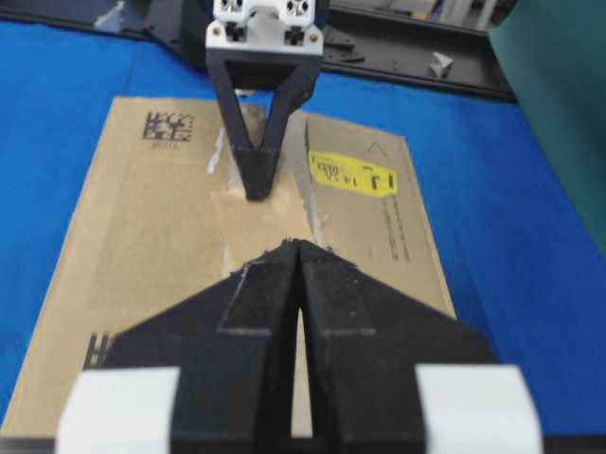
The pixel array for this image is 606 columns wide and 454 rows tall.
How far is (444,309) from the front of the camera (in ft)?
1.096

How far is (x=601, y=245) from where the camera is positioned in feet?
1.916

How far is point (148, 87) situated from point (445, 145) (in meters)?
0.322

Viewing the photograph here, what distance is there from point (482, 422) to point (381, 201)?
31.6 centimetres

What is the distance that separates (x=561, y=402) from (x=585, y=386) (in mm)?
30

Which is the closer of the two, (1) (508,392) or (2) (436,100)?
(1) (508,392)

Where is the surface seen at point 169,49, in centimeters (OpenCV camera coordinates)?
(-14.4, -20.6, 68.2)

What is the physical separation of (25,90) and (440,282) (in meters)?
0.453

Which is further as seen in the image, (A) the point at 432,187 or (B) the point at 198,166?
(A) the point at 432,187

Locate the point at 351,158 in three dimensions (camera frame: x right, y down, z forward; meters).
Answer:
(0.036, -0.052, 0.415)

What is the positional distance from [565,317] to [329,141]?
253 millimetres

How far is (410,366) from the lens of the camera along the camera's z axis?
0.087 m

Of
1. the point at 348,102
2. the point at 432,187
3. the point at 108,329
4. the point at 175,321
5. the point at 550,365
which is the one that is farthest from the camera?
the point at 348,102

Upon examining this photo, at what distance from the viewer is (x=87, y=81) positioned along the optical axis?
0.623 metres

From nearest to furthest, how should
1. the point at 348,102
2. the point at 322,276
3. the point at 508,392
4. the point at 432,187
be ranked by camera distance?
the point at 508,392 < the point at 322,276 < the point at 432,187 < the point at 348,102

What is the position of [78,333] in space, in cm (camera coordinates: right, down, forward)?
(-9.9, 4.4, 27.5)

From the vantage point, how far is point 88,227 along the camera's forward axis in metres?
0.328

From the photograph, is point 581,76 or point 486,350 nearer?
point 486,350

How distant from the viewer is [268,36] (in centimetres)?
32.4

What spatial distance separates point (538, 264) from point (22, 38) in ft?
1.887

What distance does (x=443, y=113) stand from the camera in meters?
0.720

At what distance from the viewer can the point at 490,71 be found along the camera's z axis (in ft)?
2.687

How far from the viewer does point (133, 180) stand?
36.1 centimetres
